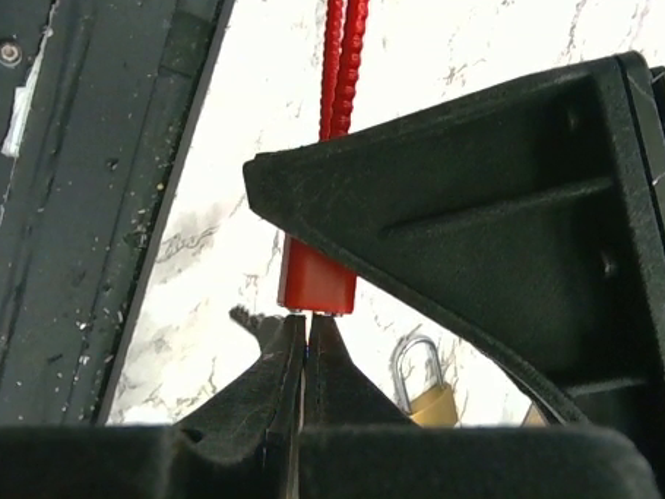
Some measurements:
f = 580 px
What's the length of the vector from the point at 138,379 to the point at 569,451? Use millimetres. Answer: roughly 370 millimetres
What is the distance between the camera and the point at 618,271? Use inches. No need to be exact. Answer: roughly 4 inches
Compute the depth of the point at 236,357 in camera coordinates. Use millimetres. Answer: roughly 404 millimetres
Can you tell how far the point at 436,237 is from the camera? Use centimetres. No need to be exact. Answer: roughly 13 centimetres
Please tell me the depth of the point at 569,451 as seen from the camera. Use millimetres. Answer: roughly 33 millimetres
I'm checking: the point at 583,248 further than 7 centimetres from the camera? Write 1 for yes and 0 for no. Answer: 1
